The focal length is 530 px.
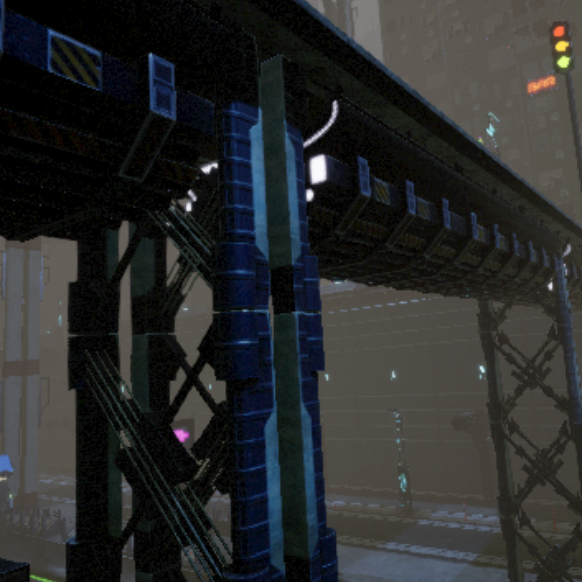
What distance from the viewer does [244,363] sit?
5.05m

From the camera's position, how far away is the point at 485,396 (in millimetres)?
30004

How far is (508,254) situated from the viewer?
1199 cm

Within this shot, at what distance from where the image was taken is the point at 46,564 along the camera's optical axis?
93.9ft

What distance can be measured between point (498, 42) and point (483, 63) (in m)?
2.07

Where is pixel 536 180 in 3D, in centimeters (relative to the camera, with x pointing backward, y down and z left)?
(-3795, -851, -1890)

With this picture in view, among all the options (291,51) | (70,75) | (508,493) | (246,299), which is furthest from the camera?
(508,493)

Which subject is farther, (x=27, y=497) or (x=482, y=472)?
(x=27, y=497)

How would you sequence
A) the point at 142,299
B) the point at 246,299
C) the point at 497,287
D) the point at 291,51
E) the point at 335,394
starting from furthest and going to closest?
the point at 335,394, the point at 497,287, the point at 142,299, the point at 291,51, the point at 246,299

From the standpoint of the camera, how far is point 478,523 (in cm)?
2511

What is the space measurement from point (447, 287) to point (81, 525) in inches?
374

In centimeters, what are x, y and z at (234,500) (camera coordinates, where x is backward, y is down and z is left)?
(-499, 190, 47)

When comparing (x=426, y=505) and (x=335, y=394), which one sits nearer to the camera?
(x=426, y=505)

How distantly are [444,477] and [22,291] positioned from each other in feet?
105

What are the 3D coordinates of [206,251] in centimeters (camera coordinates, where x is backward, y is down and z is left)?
(-544, -40, 80)

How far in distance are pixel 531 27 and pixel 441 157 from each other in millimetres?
38311

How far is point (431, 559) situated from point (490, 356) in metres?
10.0

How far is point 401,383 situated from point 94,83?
1256 inches

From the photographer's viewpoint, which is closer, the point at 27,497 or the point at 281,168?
the point at 281,168

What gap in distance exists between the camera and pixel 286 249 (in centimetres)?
585

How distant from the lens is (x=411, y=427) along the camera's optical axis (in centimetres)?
3313

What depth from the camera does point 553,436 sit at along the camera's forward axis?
27.3 meters

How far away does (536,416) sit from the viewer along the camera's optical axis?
28.0 meters
